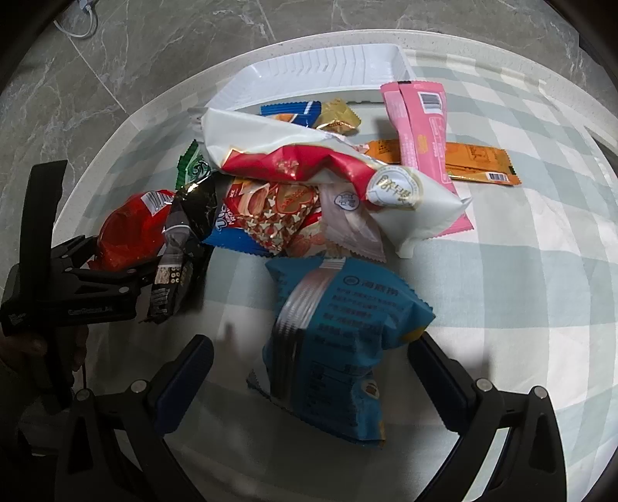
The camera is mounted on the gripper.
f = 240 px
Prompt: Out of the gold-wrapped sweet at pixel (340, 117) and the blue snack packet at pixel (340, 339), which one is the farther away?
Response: It's the gold-wrapped sweet.

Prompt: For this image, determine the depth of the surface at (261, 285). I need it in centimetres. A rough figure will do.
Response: The surface at (261, 285) sits about 15 cm away.

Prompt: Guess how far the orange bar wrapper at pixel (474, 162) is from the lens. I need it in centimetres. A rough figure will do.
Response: It's 13 cm away.

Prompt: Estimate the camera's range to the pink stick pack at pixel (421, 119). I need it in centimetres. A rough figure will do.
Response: Close to 11 cm.

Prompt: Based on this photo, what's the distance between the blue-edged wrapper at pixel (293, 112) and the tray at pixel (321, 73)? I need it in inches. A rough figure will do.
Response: Around 8 in.

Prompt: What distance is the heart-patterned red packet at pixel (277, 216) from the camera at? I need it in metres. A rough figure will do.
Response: Roughly 0.13 m.

